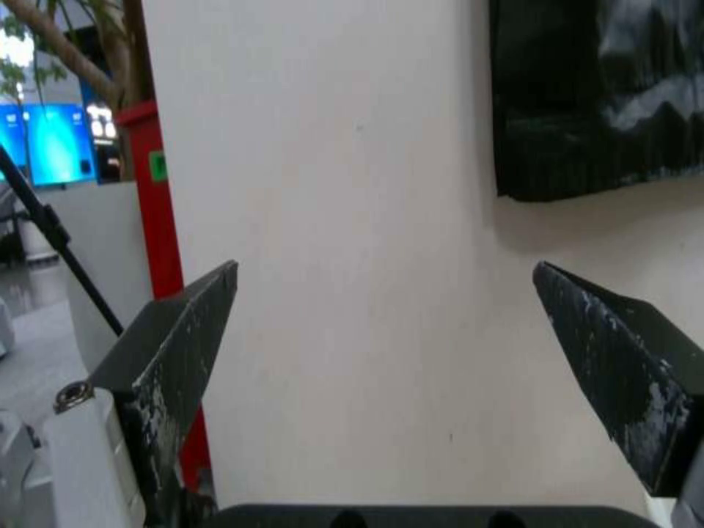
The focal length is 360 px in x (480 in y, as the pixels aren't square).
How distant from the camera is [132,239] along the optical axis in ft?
2.442

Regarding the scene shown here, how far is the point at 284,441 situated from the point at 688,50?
590mm

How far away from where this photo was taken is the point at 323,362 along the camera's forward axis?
0.503m

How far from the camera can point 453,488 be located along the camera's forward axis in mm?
501

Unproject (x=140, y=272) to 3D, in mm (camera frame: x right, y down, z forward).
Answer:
(-452, 12, 754)

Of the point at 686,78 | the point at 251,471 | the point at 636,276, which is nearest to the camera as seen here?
the point at 686,78

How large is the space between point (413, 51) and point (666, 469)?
0.411 meters

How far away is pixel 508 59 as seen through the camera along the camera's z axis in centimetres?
36.6

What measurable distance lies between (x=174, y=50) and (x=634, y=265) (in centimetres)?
61.7

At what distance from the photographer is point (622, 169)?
1.119 ft

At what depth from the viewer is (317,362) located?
1.655 ft

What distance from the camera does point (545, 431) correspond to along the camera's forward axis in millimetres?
468

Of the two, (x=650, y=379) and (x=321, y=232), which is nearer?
(x=650, y=379)

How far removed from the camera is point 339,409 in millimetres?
511

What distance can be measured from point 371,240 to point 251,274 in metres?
0.173

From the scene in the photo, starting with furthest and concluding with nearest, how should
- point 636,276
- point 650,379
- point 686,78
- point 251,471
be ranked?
1. point 251,471
2. point 636,276
3. point 686,78
4. point 650,379

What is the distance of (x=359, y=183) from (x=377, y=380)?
203 millimetres

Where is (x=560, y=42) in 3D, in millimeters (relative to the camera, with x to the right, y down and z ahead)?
(204, -164, 345)

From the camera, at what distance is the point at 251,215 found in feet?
1.599

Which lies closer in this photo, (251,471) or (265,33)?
(265,33)

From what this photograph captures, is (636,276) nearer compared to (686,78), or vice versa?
(686,78)

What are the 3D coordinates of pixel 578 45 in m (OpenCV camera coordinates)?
(0.218, -0.159, 0.339)

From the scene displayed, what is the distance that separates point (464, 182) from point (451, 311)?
0.124m
